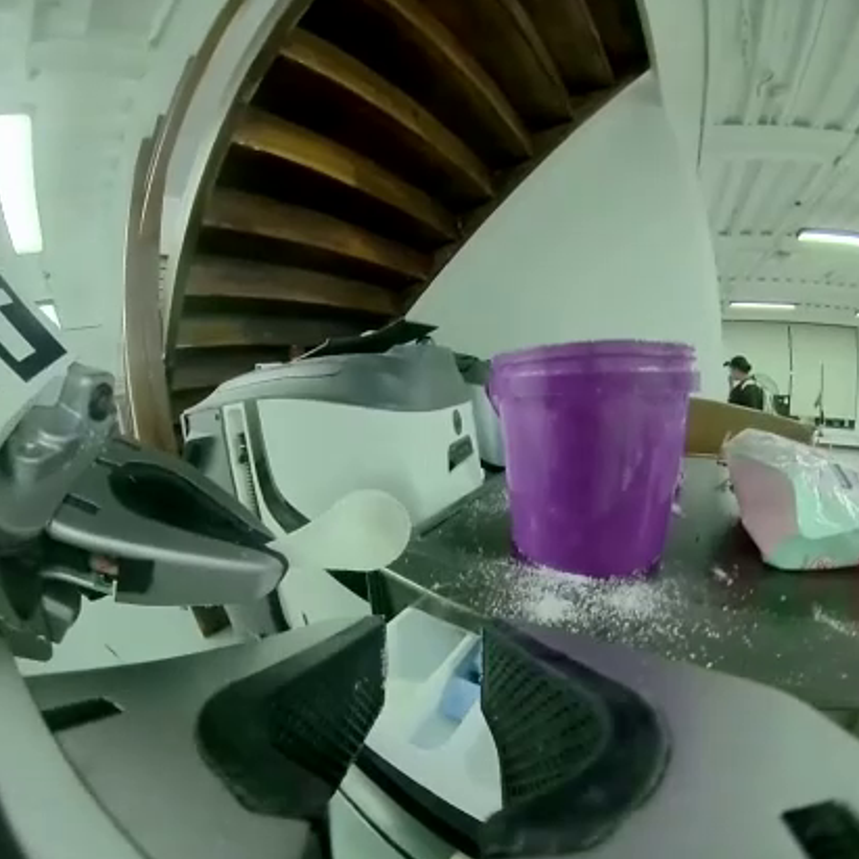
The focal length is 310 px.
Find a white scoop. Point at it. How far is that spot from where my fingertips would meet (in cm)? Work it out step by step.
Where the fingertips would meet: pixel (411, 615), depth ≈ 10.7 cm
White scoop: pixel (362, 529), depth ≈ 16.7 cm
Ahead = object depth - fingertip depth = 16.7 - 10.7 = 6.0 cm
Right of the fingertips ≈ -3.0 cm
Down from the fingertips ≈ -1.9 cm
Distance = √(ahead² + right² + down²) = √(6.0² + (-3.0)² + (-1.9)²) = 7.0 cm
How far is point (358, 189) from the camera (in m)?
0.935
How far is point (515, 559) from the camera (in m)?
0.256
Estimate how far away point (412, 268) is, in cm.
153.1
